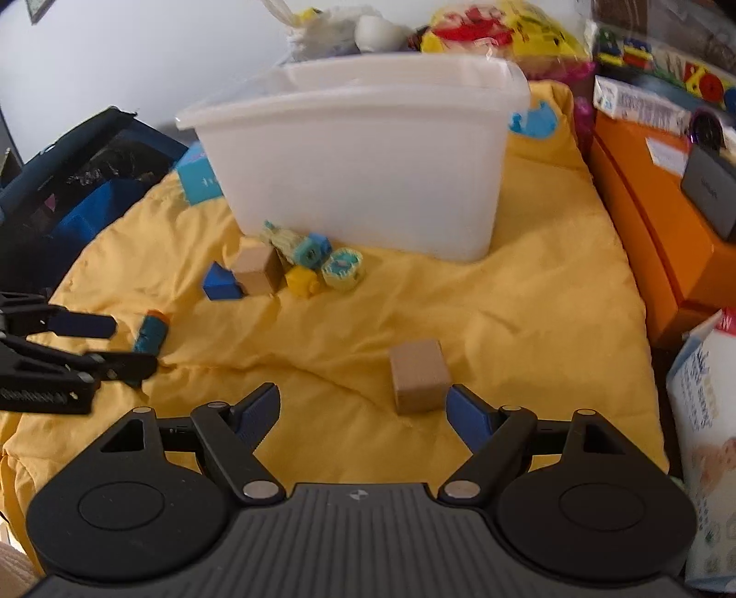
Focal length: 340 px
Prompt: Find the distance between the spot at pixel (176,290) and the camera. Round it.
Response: 11 inches

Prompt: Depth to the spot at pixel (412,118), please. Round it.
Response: 7 inches

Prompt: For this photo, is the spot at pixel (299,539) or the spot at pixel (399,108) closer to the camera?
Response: The spot at pixel (299,539)

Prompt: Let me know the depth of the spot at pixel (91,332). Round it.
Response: 7 inches

